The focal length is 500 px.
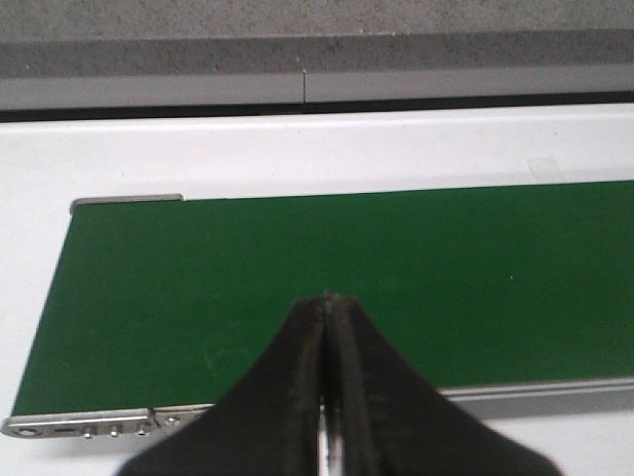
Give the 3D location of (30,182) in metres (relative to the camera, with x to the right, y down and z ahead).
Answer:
(-0.260, -0.051, 0.460)

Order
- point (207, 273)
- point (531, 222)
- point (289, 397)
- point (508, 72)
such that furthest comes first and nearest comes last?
point (508, 72), point (531, 222), point (207, 273), point (289, 397)

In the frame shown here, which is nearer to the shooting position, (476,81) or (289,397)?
(289,397)

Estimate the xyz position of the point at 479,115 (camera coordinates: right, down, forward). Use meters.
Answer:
(0.170, -0.128, 0.521)

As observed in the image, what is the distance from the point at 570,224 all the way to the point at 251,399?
34.0 cm

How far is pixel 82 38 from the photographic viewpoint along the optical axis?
0.433 m

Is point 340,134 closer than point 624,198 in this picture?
No

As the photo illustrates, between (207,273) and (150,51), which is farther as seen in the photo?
(150,51)

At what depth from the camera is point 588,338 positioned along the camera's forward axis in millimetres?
306

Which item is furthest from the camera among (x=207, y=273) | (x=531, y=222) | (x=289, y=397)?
(x=531, y=222)

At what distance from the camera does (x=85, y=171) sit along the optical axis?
1.536 ft

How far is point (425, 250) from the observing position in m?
0.342

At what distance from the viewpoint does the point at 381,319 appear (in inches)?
12.31

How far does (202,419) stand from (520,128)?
1.676 ft

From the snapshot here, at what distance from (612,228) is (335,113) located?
0.933ft

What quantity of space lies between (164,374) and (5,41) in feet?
1.098

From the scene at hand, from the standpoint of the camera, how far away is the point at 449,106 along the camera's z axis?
0.532m

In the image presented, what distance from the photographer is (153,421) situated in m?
0.284

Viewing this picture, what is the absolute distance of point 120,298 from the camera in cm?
32.1

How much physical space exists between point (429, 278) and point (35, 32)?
0.394 m

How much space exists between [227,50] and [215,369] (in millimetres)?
289

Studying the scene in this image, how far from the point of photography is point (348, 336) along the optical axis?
97 mm

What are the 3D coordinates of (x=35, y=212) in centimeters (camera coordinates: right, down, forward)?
(-24.3, -2.2, 43.9)
